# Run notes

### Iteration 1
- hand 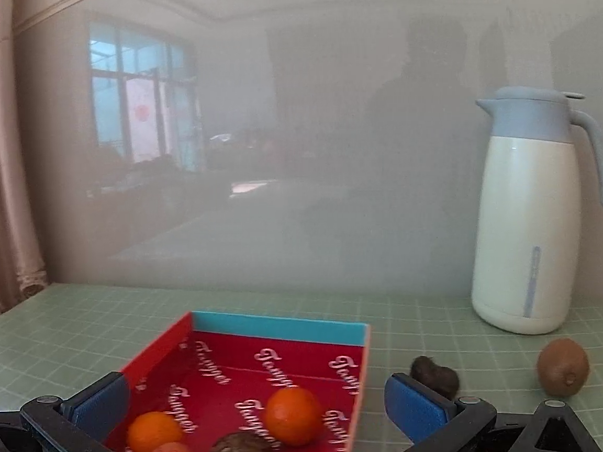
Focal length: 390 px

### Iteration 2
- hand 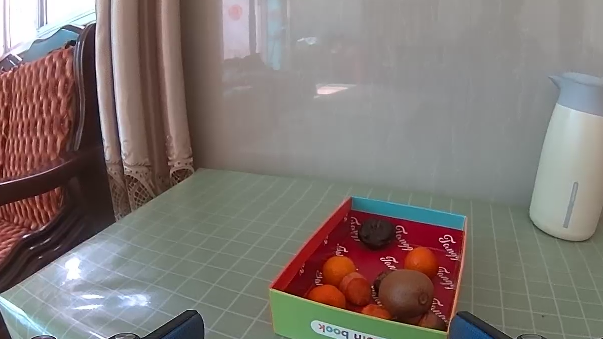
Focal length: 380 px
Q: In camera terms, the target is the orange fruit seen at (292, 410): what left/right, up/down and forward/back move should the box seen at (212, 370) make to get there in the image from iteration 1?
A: right by 64 mm; down by 2 mm; back by 111 mm
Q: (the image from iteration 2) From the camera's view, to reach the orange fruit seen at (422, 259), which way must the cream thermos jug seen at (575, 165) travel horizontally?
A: left
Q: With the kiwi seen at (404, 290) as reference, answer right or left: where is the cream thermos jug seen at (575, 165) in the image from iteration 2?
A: right
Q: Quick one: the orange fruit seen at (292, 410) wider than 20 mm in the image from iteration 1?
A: yes
